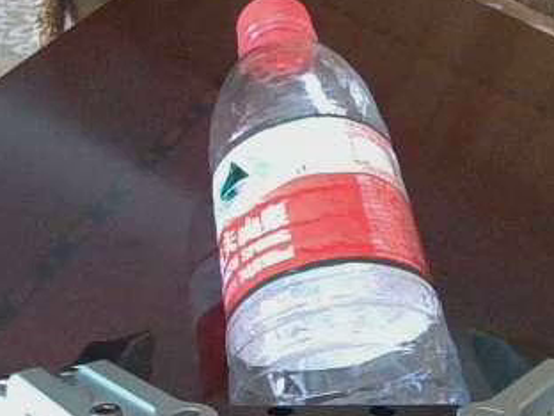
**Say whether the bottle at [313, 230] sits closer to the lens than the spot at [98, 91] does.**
Yes

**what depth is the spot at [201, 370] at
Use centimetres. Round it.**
About 23 centimetres.

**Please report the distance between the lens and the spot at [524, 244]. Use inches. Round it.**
12 inches, roughly.

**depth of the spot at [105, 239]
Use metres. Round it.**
About 0.25 metres from the camera.

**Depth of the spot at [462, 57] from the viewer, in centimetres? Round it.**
It's about 37 centimetres away.

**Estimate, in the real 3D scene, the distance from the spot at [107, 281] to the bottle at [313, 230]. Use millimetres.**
They're about 86 millimetres apart.

